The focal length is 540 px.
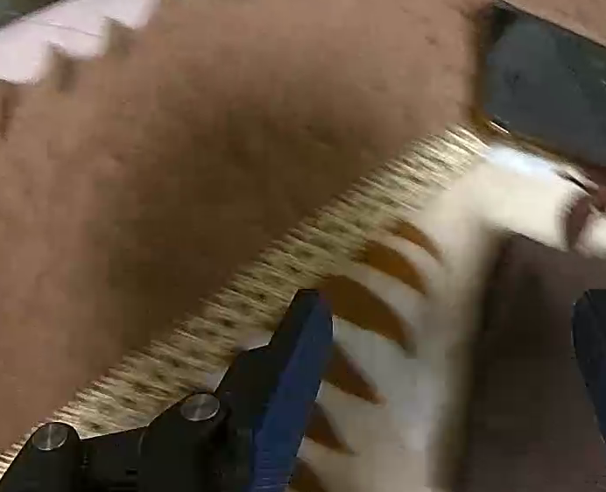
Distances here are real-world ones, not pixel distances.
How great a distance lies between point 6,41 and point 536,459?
27.5 cm

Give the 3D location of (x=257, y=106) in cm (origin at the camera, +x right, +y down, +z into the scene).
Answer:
(-1.7, -4.8, 18.8)

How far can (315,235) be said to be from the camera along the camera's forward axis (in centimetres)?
17.4

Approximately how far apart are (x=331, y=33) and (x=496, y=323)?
128mm

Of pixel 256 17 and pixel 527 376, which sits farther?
pixel 256 17

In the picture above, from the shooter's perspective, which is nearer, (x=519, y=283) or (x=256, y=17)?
(x=519, y=283)

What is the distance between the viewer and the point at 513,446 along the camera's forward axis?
0.499 feet

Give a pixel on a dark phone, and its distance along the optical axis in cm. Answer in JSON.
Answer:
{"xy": [582, 101], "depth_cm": 21.4}

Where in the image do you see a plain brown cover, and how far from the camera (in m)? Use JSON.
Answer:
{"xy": [153, 144], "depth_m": 0.177}

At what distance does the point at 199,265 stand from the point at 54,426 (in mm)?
86

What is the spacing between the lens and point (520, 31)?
22.5 cm

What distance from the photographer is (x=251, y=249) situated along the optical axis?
0.170 m

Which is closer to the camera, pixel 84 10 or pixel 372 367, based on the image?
pixel 372 367

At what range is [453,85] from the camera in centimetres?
20.6

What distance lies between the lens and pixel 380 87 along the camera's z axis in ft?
0.655

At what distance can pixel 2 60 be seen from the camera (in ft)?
0.688

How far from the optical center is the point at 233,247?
0.169 metres

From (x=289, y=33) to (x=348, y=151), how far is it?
0.057 m

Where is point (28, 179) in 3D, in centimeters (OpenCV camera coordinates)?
(-9.6, -1.8, 16.8)
